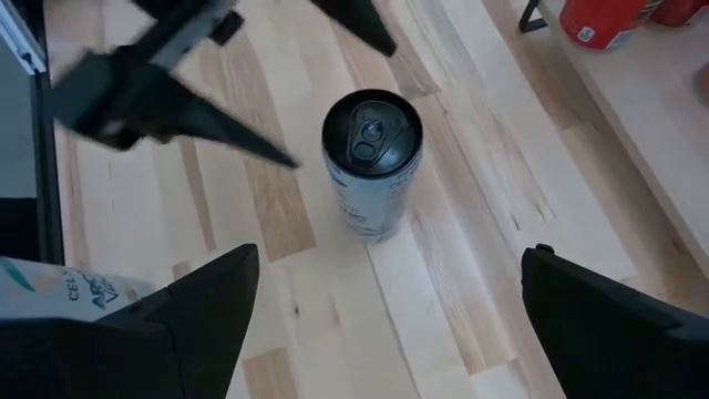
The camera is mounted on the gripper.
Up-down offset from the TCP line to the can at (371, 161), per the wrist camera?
0.011 m up
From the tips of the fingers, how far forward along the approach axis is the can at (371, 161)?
About 0.084 m
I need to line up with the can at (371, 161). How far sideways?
0.005 m to the left
